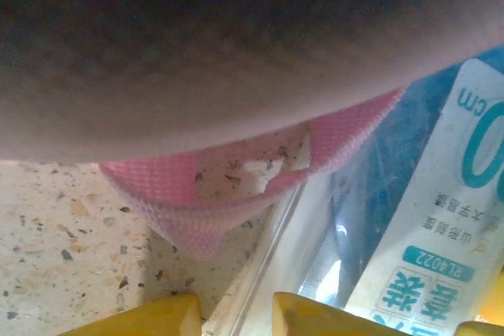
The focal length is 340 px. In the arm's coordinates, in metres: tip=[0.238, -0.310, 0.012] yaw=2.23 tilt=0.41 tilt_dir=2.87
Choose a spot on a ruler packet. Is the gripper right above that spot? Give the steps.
Ruler packet: pixel (409, 240)
Where the gripper would land: (231, 305)
Offset right in the image: about 0.060 m
Offset up in the image: about 0.012 m
Image right, in the arm's axes = (cos(yaw), sin(yaw)) = (cos(2.23), sin(2.23)) = (-0.612, 0.790)
Image up, in the arm's axes = (-sin(yaw), cos(yaw)) = (-0.790, -0.612)
Move = offset right * image right + offset up * image up = 0.060 * (-0.612, 0.790) + 0.012 * (-0.790, -0.612) = (-0.046, 0.040) m
Target = tip + move = (0.238, -0.310) + (-0.046, 0.040) = (0.192, -0.270) m
Distance to move = sqrt((-0.046)^2 + 0.040^2) = 0.061 m
Lined up (within 0.02 m)? 0.061 >= 0.02, so no
